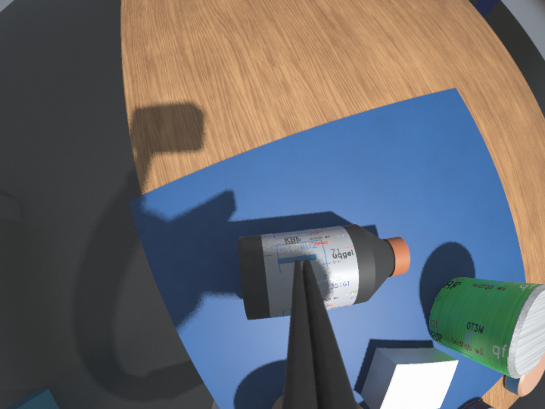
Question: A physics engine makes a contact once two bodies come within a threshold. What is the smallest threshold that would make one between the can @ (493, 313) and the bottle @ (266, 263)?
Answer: about 6.6 centimeters

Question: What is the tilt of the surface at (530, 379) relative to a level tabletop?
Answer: about 0°

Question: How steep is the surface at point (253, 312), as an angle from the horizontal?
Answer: about 42°

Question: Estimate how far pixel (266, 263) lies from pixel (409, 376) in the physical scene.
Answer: about 15.5 centimeters

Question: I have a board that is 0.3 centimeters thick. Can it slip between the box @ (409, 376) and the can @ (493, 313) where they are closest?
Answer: yes

